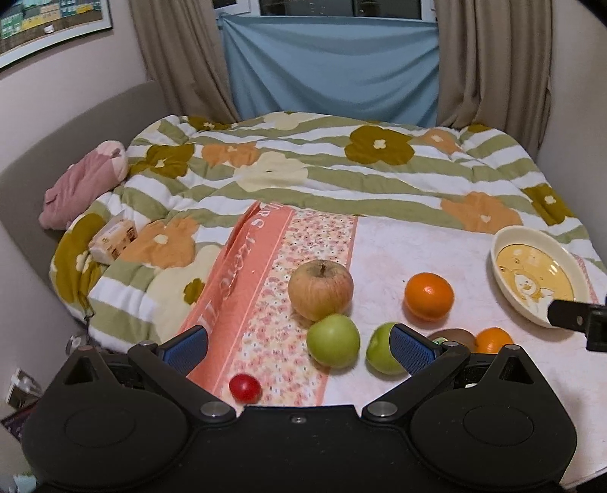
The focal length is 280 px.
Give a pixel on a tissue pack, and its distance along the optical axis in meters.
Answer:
(114, 237), 0.668 meters

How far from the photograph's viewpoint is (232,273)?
14.68 inches

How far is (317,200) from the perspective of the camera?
0.83 metres

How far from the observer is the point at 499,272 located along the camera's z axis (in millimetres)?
308

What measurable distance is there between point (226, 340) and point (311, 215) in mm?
258

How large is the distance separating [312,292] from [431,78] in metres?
1.49

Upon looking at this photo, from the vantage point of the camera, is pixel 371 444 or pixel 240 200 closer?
pixel 371 444

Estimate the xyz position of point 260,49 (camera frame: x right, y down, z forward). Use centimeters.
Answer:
(-20.7, -116.3, 120.1)

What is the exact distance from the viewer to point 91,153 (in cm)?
77.6

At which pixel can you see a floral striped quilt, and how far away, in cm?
(304, 163), 94.6 cm

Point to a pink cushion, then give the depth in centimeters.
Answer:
(82, 186), 73.1 centimeters

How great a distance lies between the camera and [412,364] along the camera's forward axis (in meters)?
0.11

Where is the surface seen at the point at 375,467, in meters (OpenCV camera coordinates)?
(0.015, 0.040, 0.043)

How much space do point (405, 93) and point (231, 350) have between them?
5.007 ft

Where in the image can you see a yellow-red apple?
(321, 290)

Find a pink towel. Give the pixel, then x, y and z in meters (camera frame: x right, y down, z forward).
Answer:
[436,247], at (0.211, -0.025, 0.398)

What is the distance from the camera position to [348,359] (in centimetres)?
27.0

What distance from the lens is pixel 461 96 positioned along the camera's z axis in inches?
38.76

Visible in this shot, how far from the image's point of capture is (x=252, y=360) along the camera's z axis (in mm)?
303

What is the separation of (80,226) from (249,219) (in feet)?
2.10

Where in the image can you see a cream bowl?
(505, 248)

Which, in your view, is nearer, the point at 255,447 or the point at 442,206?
the point at 255,447

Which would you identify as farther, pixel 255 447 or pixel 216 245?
pixel 216 245
